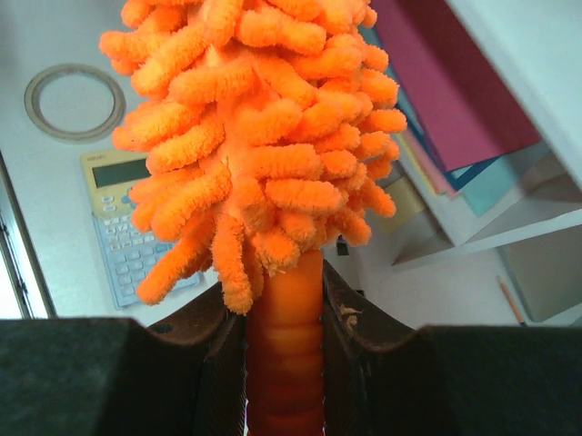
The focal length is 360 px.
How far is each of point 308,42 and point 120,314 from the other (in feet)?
1.10

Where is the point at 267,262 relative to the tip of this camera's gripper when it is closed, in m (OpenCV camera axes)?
(-0.004, -0.007, -0.056)

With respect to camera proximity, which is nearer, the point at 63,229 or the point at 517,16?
the point at 517,16

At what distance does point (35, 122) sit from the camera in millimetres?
365

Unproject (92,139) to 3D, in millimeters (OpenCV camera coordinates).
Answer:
(-210, -88, 379)

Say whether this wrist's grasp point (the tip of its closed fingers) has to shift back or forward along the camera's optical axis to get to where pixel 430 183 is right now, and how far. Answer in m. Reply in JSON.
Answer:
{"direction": "forward", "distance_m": 0.191}

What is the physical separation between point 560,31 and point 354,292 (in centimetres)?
28.1

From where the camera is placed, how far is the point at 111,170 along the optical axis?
0.37 m

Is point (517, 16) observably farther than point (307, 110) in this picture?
Yes

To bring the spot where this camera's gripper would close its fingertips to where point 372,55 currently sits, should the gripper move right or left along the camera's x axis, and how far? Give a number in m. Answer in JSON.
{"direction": "right", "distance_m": 0.026}

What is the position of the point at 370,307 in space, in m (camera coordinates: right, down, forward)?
(0.021, 0.022, 0.092)

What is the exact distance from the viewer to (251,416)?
103 millimetres

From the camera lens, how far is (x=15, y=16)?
15.65 inches

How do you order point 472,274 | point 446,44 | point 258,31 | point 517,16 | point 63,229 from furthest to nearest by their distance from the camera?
point 472,274
point 446,44
point 63,229
point 517,16
point 258,31

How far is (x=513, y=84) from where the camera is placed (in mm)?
235

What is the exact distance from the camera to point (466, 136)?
1.185 ft

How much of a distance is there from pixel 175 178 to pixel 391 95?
0.07 metres

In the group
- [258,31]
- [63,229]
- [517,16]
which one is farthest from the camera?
[63,229]

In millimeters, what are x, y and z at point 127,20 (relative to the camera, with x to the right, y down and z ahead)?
(-44, -54, 96)

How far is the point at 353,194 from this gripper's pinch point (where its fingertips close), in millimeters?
53

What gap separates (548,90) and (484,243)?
13.4 centimetres

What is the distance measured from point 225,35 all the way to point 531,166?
1.350ft

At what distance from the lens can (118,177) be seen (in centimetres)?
36.7

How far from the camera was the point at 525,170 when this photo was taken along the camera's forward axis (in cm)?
38.2

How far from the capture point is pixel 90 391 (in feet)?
0.10

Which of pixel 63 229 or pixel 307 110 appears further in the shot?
pixel 63 229

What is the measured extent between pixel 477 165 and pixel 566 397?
1.227ft
